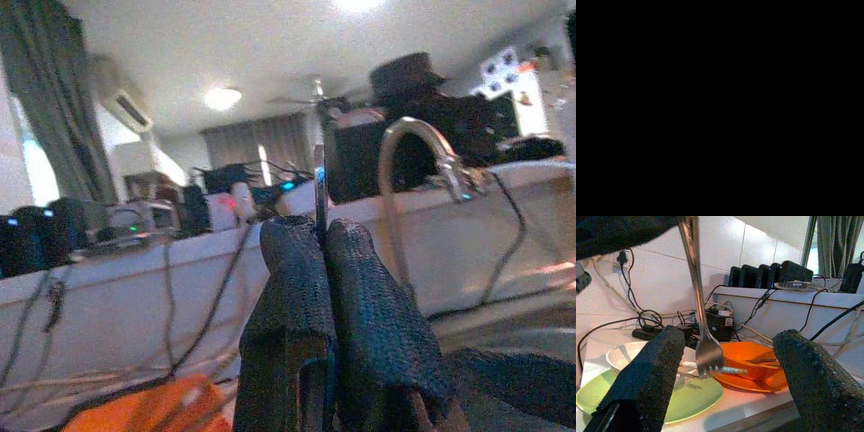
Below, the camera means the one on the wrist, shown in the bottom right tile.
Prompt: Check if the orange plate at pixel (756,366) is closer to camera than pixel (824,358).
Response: No.

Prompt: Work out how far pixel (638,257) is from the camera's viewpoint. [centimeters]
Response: Around 69.3 cm.

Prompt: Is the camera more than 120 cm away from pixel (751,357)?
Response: No.

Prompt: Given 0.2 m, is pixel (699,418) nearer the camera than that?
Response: No.

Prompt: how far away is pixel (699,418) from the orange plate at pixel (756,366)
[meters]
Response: Around 0.146 m.

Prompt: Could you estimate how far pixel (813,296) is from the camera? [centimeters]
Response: Around 50.1 cm.

